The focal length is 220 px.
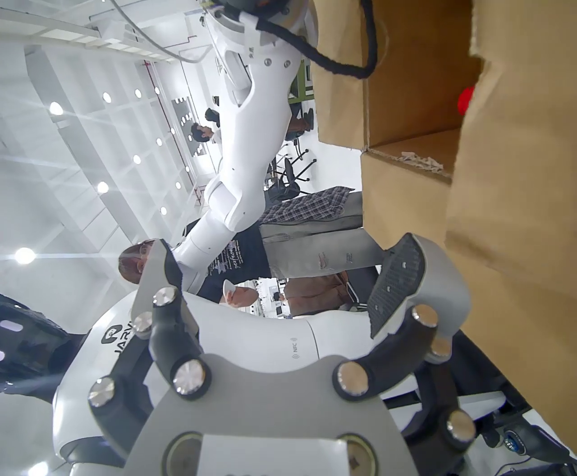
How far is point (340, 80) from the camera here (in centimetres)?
26.1

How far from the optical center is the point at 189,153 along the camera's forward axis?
751.0cm

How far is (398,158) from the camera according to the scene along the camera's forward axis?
21.2 cm

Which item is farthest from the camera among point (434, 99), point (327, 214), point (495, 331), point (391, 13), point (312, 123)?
point (312, 123)

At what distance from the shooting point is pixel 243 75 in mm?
205

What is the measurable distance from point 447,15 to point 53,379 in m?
0.780

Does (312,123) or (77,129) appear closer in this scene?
(312,123)

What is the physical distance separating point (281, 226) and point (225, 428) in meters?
0.878

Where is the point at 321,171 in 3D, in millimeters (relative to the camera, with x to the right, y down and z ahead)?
(522, -746, 2740)

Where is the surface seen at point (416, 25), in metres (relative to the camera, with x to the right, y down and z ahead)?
(0.147, -0.221, 0.208)

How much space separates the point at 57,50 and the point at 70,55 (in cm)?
34.2

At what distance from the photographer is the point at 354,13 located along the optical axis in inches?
8.03

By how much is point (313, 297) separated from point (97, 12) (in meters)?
7.364

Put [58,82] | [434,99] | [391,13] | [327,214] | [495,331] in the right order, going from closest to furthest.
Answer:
[495,331], [391,13], [434,99], [327,214], [58,82]

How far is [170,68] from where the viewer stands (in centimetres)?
619.9

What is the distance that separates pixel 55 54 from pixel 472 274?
738.1 centimetres

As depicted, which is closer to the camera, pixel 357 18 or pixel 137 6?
pixel 357 18

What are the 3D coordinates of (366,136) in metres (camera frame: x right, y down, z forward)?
(0.106, -0.115, 0.260)

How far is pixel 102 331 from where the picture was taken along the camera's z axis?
33.9 centimetres

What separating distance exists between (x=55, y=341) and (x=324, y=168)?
2.625 meters

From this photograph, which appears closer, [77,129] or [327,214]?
[327,214]

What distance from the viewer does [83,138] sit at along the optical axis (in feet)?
15.446

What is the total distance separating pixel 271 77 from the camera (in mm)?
200
